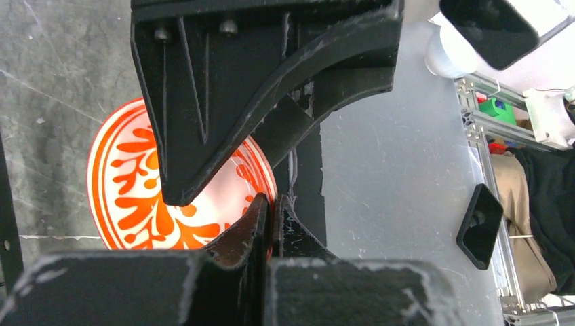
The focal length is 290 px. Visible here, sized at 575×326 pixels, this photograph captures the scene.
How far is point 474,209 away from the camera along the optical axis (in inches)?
22.46

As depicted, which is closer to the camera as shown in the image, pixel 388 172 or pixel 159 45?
pixel 159 45

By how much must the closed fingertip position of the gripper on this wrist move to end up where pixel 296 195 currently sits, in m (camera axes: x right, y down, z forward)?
(0.020, 0.025, 0.258)

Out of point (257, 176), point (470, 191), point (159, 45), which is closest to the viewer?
point (159, 45)

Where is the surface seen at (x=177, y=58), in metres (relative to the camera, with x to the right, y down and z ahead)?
(-0.045, -0.044, 0.120)

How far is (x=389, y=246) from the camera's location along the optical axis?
1.504 feet

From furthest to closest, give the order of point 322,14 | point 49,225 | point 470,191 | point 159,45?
1. point 470,191
2. point 49,225
3. point 159,45
4. point 322,14

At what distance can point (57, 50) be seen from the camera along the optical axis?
1.069 feet

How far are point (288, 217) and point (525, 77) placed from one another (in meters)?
0.93

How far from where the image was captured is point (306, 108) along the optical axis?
186 mm

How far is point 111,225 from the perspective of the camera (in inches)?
6.40

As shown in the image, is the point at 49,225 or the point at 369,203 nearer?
the point at 49,225

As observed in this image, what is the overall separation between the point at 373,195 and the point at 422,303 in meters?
0.46

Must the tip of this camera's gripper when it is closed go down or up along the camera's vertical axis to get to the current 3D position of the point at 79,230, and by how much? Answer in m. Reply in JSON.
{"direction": "down", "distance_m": 0.048}

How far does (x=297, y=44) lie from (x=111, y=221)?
0.14 metres

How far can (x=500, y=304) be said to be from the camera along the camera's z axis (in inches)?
21.49

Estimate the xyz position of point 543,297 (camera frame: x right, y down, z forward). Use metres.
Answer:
(0.677, 0.348, 0.764)

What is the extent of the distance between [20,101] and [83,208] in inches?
5.04

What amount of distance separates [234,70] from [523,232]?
0.96m

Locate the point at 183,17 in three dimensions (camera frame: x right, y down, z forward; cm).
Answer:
(-3.7, -5.2, 10.3)

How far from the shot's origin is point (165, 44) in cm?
11.9

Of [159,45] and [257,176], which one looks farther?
[257,176]

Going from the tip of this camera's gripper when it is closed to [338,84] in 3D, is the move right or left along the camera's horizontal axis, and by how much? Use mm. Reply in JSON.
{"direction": "right", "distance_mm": 38}

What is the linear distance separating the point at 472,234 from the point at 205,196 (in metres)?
0.56

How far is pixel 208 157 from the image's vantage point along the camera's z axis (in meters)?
0.12

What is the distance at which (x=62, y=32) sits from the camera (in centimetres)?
33.4

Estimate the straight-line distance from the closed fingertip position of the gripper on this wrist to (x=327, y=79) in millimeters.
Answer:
83
